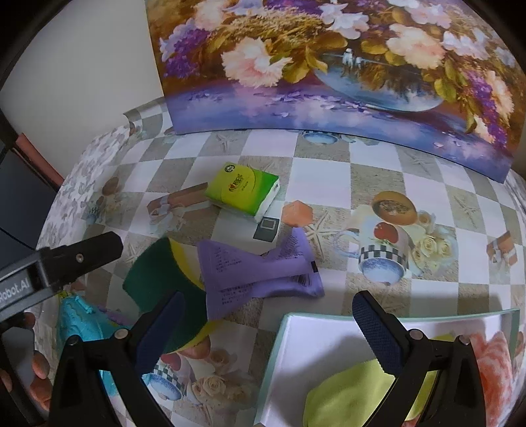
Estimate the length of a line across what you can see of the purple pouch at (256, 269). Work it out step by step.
True size ≈ 9.0 cm
Edges: (203, 281), (314, 258)
Size in the image = √((314 − 203)² + (281 − 258)²) = 113 px
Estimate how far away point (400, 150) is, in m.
0.21
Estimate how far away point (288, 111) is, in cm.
22.5
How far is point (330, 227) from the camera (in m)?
0.18
